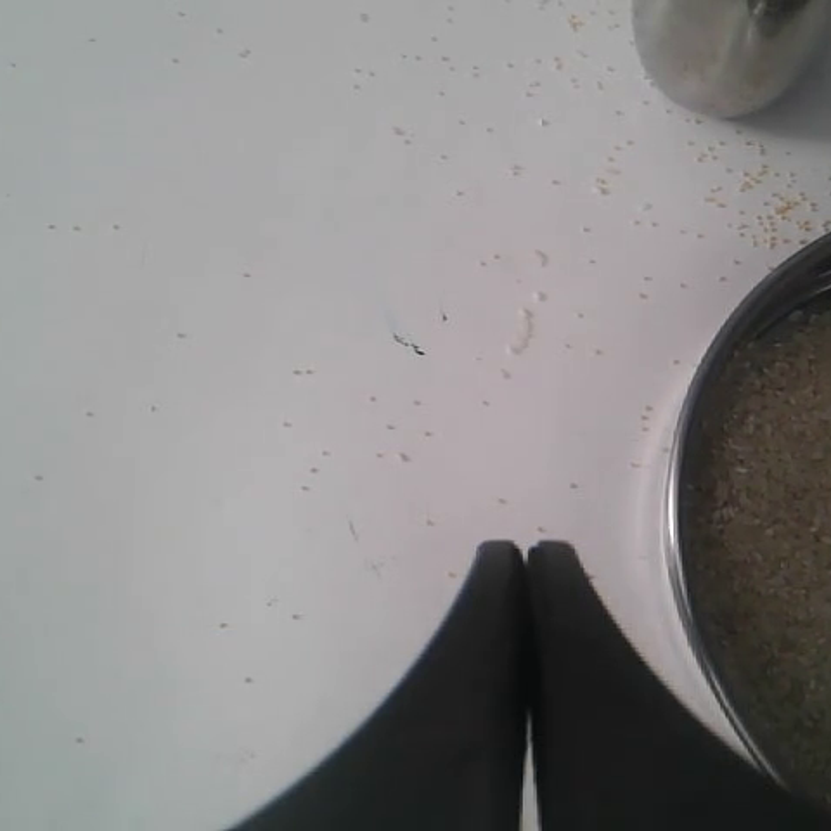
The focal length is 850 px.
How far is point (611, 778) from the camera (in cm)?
6.5
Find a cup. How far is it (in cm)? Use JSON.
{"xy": [722, 61], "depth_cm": 30.5}
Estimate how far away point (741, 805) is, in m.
0.061
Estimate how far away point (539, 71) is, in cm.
35.2
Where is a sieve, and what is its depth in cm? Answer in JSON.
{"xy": [688, 433], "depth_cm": 25.8}
